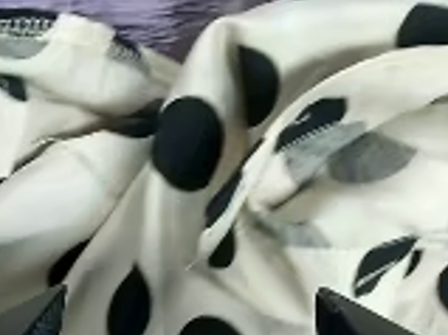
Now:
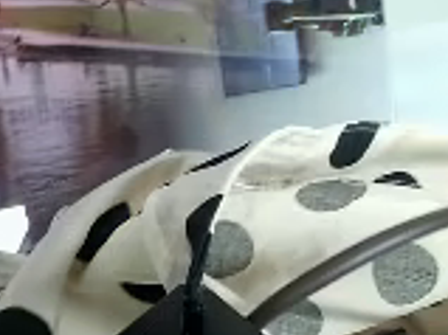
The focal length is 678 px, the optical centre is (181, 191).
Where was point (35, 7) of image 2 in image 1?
out of view
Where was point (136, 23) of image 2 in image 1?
out of view
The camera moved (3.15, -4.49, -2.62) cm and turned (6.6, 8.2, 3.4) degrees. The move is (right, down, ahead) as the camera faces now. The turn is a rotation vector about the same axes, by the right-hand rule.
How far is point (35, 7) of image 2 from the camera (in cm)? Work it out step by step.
Same point in image 1: out of view, so can't triangulate
Depth ≈ 36.0 cm
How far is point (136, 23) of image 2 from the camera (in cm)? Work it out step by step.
Same point in image 1: out of view, so can't triangulate
Depth ≈ 44.1 cm
